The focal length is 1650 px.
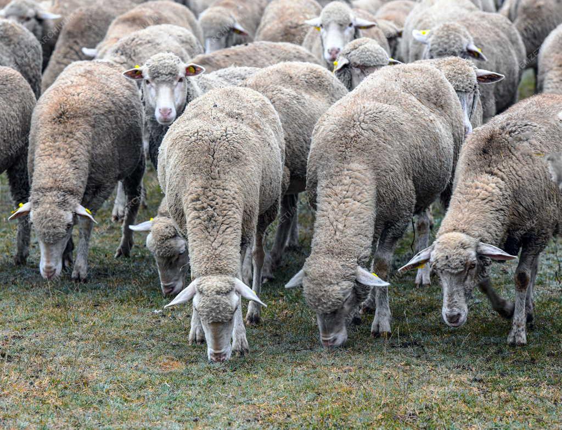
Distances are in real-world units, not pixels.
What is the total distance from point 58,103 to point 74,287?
1817 millimetres

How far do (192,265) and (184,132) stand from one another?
1398mm

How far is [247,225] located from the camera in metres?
12.2

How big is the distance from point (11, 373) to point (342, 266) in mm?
2474

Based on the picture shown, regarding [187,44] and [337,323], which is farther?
[187,44]

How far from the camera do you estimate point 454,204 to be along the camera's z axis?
40.7 ft

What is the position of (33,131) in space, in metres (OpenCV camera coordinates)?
(-2.43, -0.82, 16.20)

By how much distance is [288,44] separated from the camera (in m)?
21.0

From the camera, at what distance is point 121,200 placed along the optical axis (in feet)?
68.3

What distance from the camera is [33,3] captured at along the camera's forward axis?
28062mm

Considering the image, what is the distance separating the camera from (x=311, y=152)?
538 inches

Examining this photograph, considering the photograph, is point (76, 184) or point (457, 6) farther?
point (457, 6)

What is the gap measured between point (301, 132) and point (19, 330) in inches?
139

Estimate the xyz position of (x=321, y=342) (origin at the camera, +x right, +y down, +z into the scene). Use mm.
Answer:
(311, 980, 12742)

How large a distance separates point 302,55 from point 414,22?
213 inches

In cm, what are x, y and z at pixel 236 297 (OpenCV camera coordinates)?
(-31, 57, 1142)

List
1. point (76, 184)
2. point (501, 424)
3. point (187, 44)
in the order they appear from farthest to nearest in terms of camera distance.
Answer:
point (187, 44) → point (76, 184) → point (501, 424)

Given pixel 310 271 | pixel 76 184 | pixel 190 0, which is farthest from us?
pixel 190 0

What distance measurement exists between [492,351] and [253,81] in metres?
4.40

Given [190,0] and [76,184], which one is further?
[190,0]

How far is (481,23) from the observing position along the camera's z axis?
78.1 feet

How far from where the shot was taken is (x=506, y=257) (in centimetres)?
1160

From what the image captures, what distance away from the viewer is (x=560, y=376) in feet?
37.8
